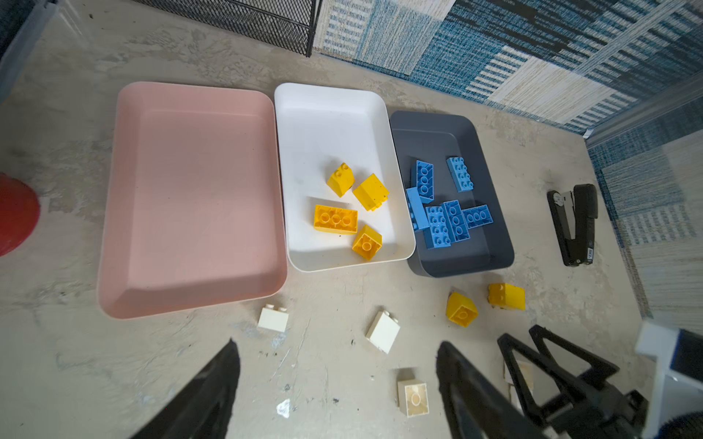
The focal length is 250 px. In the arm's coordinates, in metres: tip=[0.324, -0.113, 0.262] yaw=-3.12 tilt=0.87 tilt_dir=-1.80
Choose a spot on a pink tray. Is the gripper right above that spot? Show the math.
Pink tray: at (194, 238)
Spot straight below the gripper: (282, 327)
Error right in the image ≈ -0.114 m
Error up in the image ≈ 0.098 m
Image right, in the arm's axes = (cos(yaw), sin(yaw)) = (cos(-3.12), sin(-3.12)) = (-1.000, -0.022)
Image up, in the arm's axes = (-sin(yaw), cos(yaw)) = (0.022, -1.000)
Move = error right · image right + error up · image up = -0.114 · (-1.000, -0.022) + 0.098 · (0.022, -1.000) = (0.116, -0.095) m
Target = tip + move = (0.324, -0.113) + (0.116, -0.095) = (0.440, -0.208) m
Length of the move = √(0.116² + (-0.095)²) = 0.150 m
Lined up (within 0.02 m)? 0.150 ≥ 0.02, so no
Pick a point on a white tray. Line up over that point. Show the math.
White tray: at (333, 124)
Spot straight below the gripper: (282, 327)
Error right in the image ≈ 0.068 m
Error up in the image ≈ 0.301 m
Image right, in the arm's axes = (cos(yaw), sin(yaw)) = (cos(-3.12), sin(-3.12)) = (-1.000, -0.022)
Image up, in the arm's axes = (-sin(yaw), cos(yaw)) = (0.022, -1.000)
Move = error right · image right + error up · image up = 0.068 · (-1.000, -0.022) + 0.301 · (0.022, -1.000) = (-0.061, -0.302) m
Target = tip + move = (0.324, -0.113) + (-0.061, -0.302) = (0.263, -0.415) m
Length of the move = √((-0.061)² + (-0.302)²) = 0.308 m
Already lined up (within 0.02 m)? 0.308 ≥ 0.02, so no
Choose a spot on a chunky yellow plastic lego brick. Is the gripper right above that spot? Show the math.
Chunky yellow plastic lego brick: at (335, 220)
Spot straight below the gripper: (282, 327)
Error right in the image ≈ 0.068 m
Error up in the image ≈ 0.134 m
Image right, in the arm's axes = (cos(yaw), sin(yaw)) = (cos(-3.12), sin(-3.12)) = (-1.000, -0.022)
Image up, in the arm's axes = (-sin(yaw), cos(yaw)) = (0.022, -1.000)
Move = error right · image right + error up · image up = 0.068 · (-1.000, -0.022) + 0.134 · (0.022, -1.000) = (-0.065, -0.135) m
Target = tip + move = (0.324, -0.113) + (-0.065, -0.135) = (0.259, -0.248) m
Length of the move = √((-0.065)² + (-0.135)²) = 0.150 m
Lined up (within 0.02 m)? 0.150 ≥ 0.02, so no
